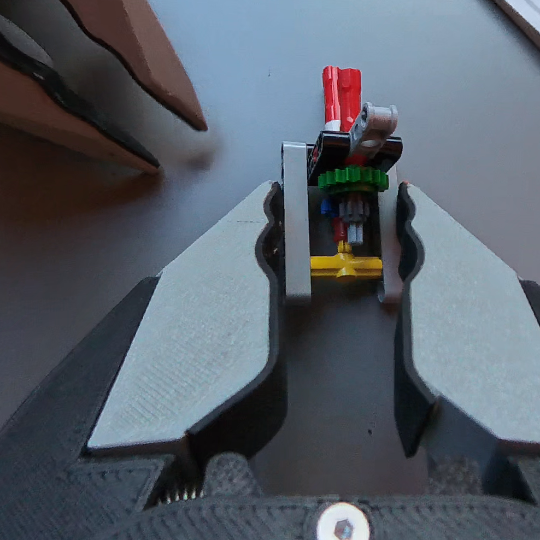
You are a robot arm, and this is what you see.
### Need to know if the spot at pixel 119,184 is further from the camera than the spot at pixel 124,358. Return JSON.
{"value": true}

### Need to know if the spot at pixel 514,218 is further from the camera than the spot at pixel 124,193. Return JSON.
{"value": false}

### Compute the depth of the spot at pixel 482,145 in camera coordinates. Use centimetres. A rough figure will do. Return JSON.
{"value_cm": 15}

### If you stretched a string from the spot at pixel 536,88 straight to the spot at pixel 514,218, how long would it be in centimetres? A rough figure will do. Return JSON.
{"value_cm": 5}

